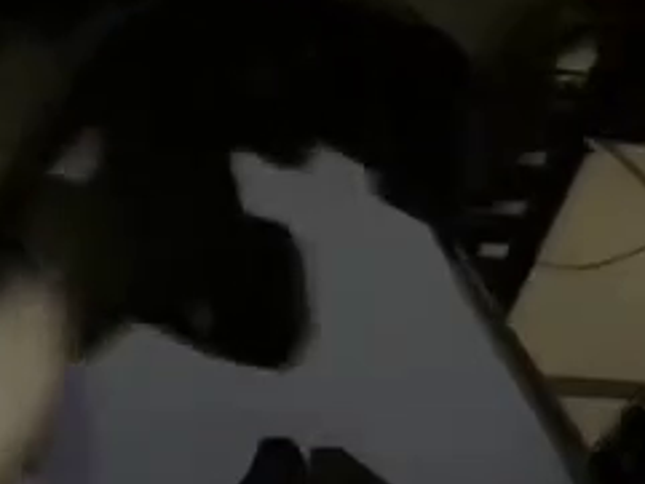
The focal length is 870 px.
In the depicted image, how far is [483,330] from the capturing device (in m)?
0.451

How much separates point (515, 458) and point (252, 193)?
225 millimetres

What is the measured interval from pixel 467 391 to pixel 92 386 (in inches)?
6.78

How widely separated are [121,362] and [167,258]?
17.1 cm

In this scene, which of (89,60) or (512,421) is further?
(512,421)

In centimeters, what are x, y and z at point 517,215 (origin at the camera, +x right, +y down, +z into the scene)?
(16.5, -2.1, 76.7)

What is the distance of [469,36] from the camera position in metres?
0.181

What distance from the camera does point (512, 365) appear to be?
1.412 feet

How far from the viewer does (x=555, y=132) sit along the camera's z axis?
75.3 centimetres

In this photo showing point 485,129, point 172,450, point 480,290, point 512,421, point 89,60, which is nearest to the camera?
point 89,60

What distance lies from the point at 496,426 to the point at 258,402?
4.28 inches

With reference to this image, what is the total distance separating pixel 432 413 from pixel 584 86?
472 millimetres

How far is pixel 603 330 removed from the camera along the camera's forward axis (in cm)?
217.1

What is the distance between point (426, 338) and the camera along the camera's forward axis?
1.420 feet

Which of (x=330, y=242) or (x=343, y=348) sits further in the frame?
(x=330, y=242)

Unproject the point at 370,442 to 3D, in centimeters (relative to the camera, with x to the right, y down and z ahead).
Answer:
(2.0, 8.3, 35.4)

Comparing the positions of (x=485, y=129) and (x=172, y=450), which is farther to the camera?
(x=172, y=450)

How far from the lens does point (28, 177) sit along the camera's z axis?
155 mm

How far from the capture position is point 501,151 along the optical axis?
203 mm

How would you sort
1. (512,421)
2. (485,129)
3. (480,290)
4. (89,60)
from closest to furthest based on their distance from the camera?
(89,60) → (485,129) → (512,421) → (480,290)

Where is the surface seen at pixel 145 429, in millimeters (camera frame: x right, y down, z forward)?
(-69, 73, 326)

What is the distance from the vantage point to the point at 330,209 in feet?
1.718

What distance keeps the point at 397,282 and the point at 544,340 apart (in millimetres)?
1667
